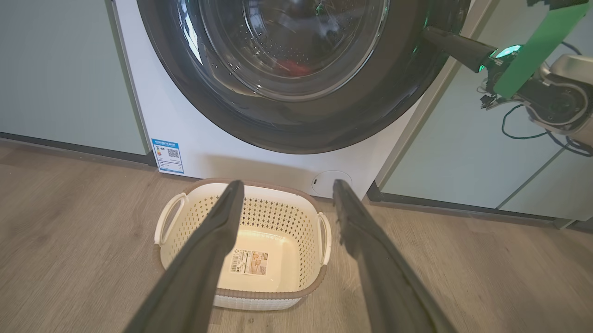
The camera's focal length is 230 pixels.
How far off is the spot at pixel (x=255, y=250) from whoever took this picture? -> Estimated at 21.8 in.
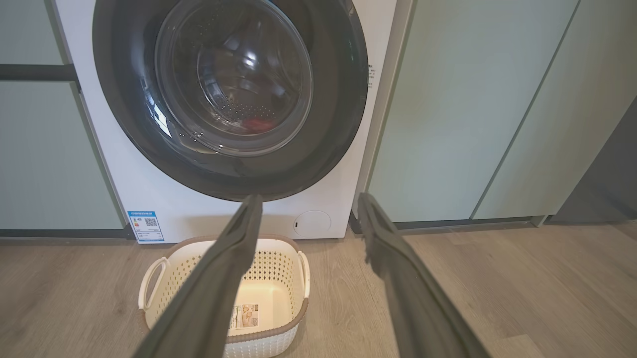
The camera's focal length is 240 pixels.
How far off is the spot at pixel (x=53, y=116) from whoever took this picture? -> Estimated at 19.0 in.
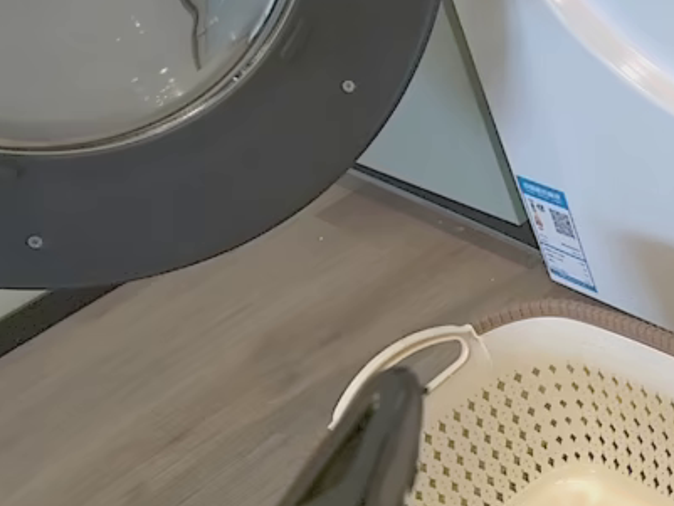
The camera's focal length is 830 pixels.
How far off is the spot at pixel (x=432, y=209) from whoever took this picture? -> Estimated at 42.6 in.
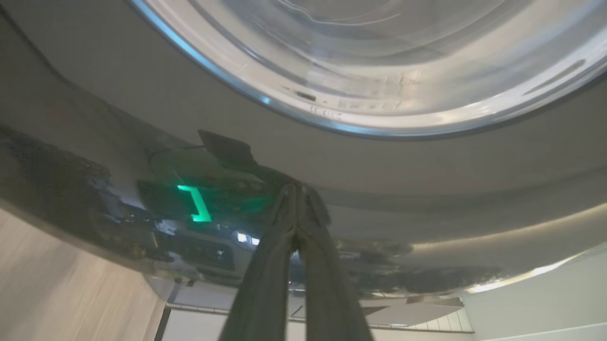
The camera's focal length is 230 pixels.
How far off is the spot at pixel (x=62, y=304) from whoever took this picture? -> Estimated at 25.4 in.
